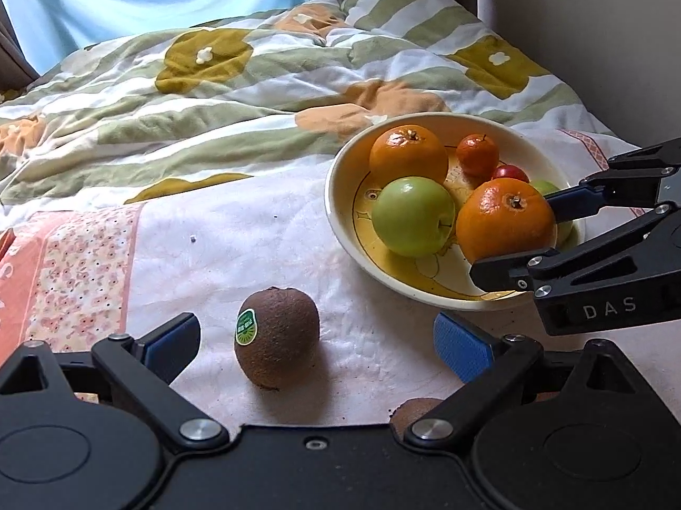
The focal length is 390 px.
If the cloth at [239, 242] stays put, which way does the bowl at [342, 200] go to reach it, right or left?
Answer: Left
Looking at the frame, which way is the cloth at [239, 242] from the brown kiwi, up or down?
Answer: Up
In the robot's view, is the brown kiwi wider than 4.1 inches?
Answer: No
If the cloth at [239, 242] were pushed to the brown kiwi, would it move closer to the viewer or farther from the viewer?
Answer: Closer
